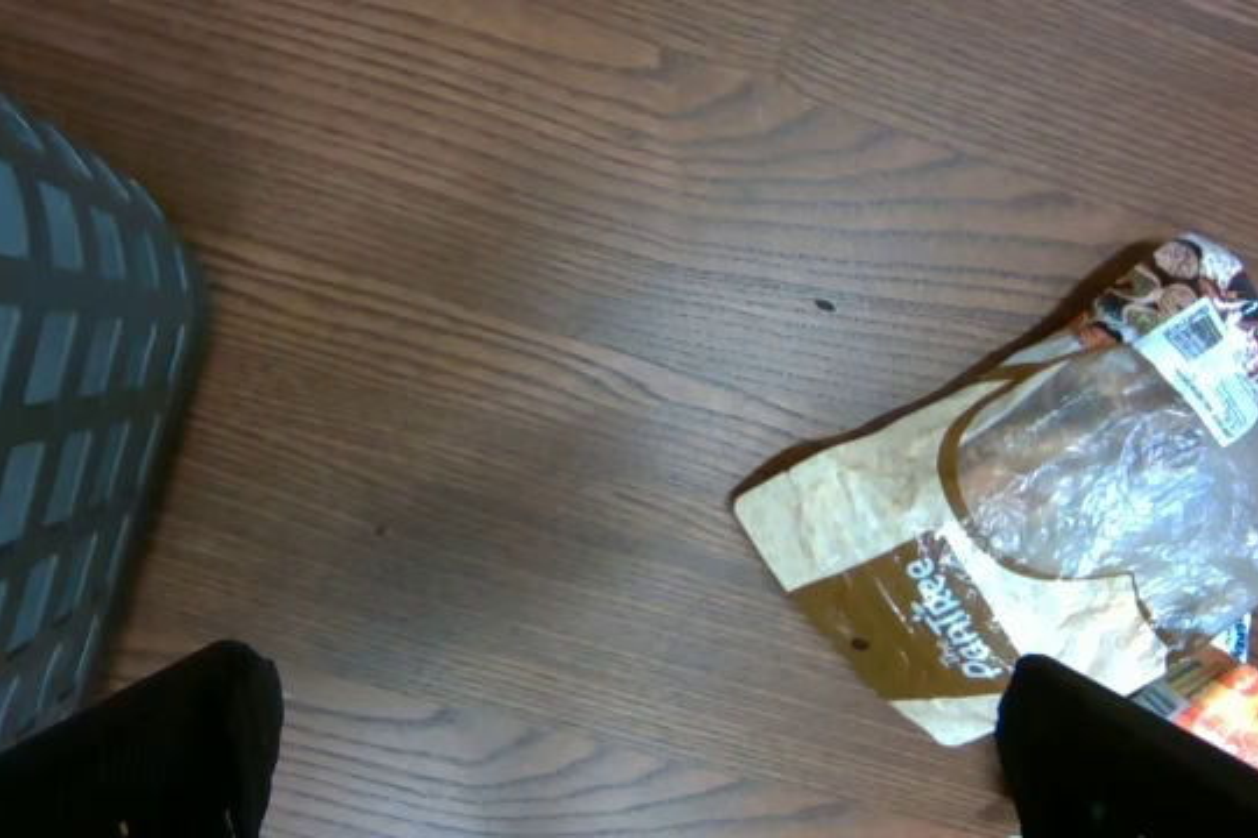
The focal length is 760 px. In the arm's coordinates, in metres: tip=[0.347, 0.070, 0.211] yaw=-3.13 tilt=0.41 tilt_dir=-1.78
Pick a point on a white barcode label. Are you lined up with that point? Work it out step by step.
White barcode label: pixel (1186, 348)
Going straight down, the gripper lands at: (581, 473)
Error right in the image ~ 0.229 m
Error up in the image ~ 0.054 m
Image right, in the arm's axes = (cos(yaw), sin(yaw)) = (cos(-3.13), sin(-3.13)) = (-1.000, -0.012)
Image up, in the arm's axes = (-sin(yaw), cos(yaw)) = (0.012, -1.000)
Move = error right * image right + error up * image up = 0.229 * (-1.000, -0.012) + 0.054 * (0.012, -1.000) = (-0.228, -0.057) m
New position = tip + move = (0.347, 0.070) + (-0.228, -0.057) = (0.119, 0.013) m
Length of the move = sqrt((-0.228)**2 + (-0.057)**2) = 0.235 m
Lined up (within 0.02 m)? 0.235 >= 0.02, so no
